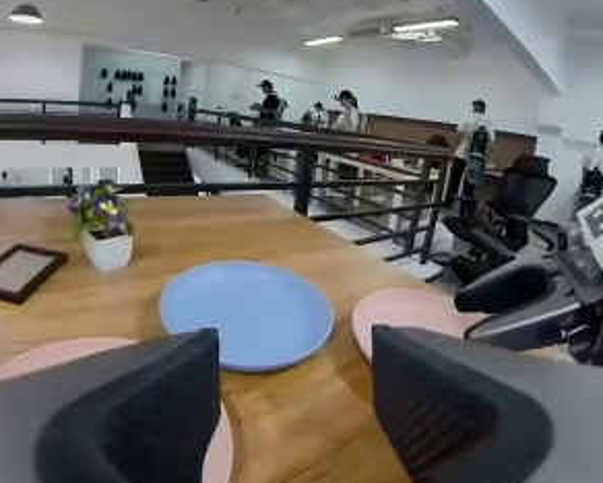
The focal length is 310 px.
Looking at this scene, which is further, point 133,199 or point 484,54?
point 484,54

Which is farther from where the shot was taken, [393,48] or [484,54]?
[393,48]

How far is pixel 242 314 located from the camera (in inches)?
18.33

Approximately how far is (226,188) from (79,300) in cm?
80.0

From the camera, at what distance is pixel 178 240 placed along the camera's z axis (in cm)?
66.2

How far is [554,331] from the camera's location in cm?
21.7

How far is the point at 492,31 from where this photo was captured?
6.868 ft

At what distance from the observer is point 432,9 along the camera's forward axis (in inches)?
152.68

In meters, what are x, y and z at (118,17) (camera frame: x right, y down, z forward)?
(-3.140, -3.678, 3.929)

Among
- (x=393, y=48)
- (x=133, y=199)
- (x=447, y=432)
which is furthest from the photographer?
(x=393, y=48)

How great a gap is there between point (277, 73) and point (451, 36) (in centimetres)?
321.1

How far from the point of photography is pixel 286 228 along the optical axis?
2.781 ft

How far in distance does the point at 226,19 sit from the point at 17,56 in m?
3.771

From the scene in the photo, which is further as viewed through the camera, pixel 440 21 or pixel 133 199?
pixel 440 21

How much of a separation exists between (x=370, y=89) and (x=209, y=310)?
5971 mm

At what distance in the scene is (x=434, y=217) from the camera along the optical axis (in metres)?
2.204

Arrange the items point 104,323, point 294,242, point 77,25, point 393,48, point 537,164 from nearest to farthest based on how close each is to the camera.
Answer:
point 104,323 < point 294,242 < point 537,164 < point 77,25 < point 393,48

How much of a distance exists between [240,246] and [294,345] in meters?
0.330

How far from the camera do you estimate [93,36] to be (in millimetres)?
3851

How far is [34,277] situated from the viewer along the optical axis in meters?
0.407

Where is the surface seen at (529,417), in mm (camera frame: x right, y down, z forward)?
(39, 33, 46)

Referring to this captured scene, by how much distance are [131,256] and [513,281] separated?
0.600m

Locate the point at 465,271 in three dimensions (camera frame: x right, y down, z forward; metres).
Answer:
(0.797, 0.165, 1.446)
